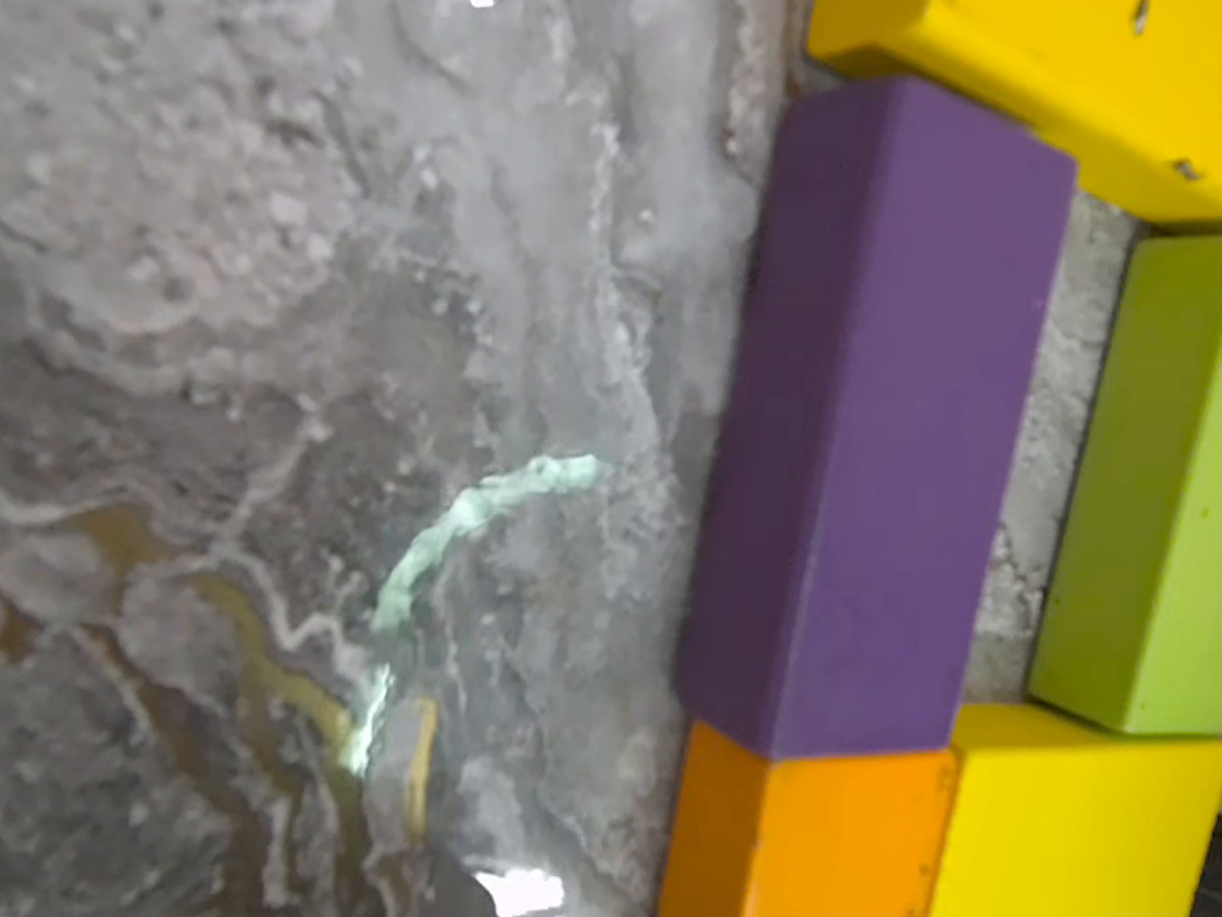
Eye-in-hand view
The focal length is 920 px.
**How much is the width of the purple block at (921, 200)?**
About 3 centimeters.

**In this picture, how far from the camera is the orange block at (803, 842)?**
Approximately 10 centimeters.

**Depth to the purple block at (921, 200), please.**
I'd estimate 8 centimeters.

